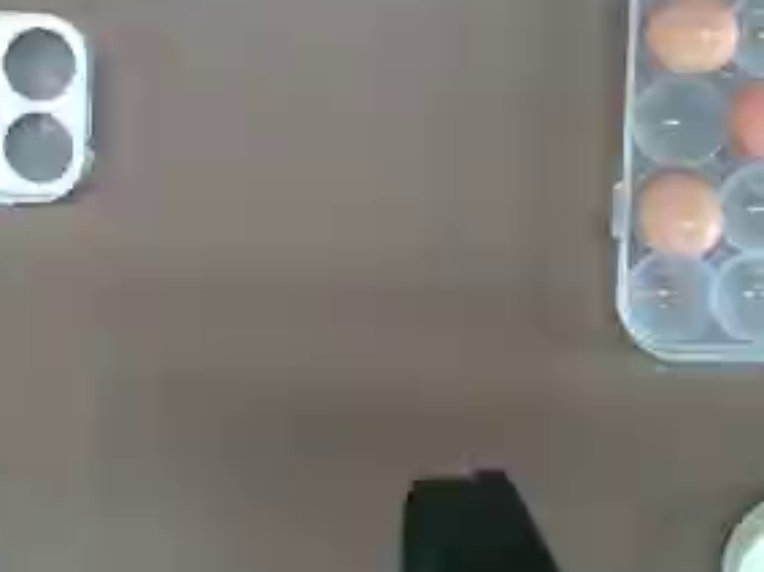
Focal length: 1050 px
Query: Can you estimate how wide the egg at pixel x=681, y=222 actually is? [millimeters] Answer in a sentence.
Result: The real-world width of the egg at pixel x=681, y=222 is close to 43 mm.
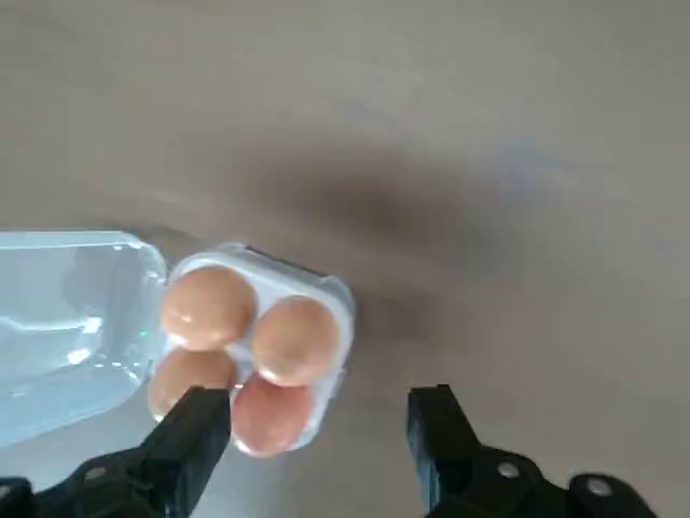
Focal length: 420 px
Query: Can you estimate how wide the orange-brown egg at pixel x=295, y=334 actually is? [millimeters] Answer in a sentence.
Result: The real-world width of the orange-brown egg at pixel x=295, y=334 is close to 44 mm.
